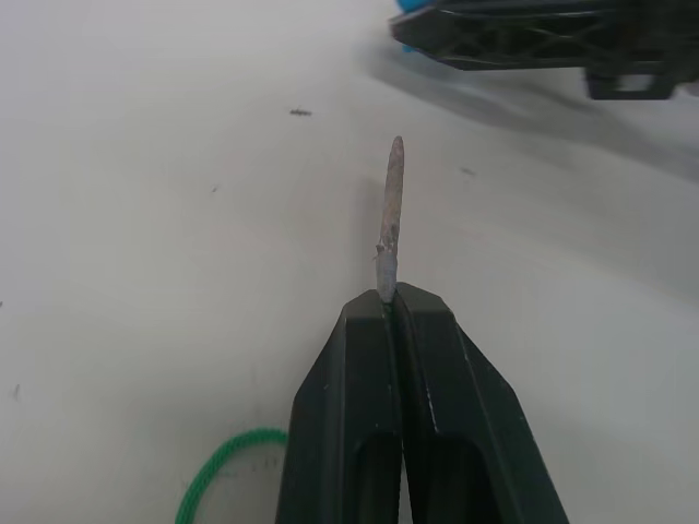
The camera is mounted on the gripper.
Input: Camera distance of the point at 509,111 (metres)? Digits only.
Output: 0.170
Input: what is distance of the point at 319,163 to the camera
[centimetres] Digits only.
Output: 14.1
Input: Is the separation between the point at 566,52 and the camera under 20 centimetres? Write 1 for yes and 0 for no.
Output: 1
